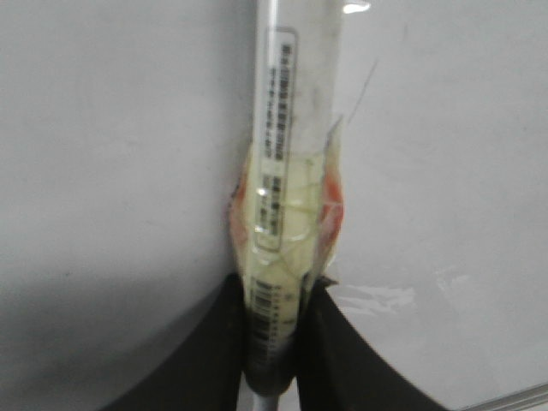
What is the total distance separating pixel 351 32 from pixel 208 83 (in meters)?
0.035

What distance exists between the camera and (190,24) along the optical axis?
0.087 metres

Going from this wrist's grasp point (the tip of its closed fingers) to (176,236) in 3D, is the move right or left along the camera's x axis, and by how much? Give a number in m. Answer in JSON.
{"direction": "left", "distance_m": 0.024}

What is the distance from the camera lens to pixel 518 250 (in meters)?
0.132

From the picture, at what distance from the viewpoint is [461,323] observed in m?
0.140

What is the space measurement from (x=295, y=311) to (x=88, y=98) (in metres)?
0.065

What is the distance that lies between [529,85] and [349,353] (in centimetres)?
8.4

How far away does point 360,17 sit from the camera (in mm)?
96

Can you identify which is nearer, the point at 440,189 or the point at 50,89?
the point at 50,89

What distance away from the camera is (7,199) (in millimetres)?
98

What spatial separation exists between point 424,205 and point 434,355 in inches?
2.30

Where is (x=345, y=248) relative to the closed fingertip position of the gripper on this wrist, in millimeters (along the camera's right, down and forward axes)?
(21, -16, 4)

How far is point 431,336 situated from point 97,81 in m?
0.125

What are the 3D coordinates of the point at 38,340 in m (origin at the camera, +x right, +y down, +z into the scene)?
(-0.061, 0.039, 0.110)

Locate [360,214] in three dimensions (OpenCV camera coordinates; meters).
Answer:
(0.024, 0.007, 0.117)

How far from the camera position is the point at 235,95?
9.4 cm

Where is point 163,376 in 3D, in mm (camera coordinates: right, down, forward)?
(-18, 30, 69)

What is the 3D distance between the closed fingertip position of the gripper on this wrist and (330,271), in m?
0.020

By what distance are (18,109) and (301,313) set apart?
76 millimetres

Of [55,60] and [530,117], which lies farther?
[530,117]

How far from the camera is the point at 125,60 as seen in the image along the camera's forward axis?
8.9 cm

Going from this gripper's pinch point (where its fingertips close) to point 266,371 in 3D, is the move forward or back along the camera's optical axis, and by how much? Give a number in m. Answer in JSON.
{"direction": "back", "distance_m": 0.018}

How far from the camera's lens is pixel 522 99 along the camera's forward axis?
11.2 centimetres

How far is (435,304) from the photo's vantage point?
13.5cm

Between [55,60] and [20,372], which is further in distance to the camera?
[20,372]
